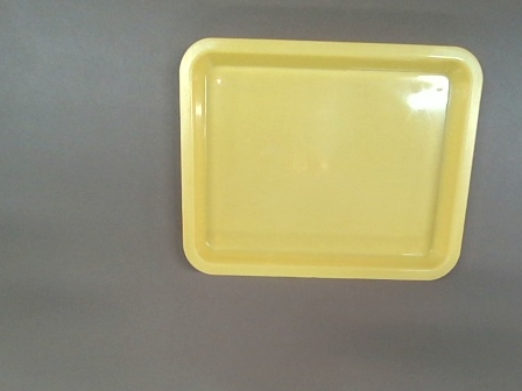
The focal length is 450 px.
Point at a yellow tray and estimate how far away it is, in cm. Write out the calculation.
Location: (329, 157)
Edges: (180, 155), (472, 163)
Size in the image = sqrt((472 - 180)**2 + (163 - 155)**2) = 292 px
Actual size ~ 33.3 cm
Depth = focal length * actual size / size in the image = 450 * 33.3 / 292 = 51.3 cm
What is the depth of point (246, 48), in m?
0.483
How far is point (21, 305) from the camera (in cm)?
58.4
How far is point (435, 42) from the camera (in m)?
0.506
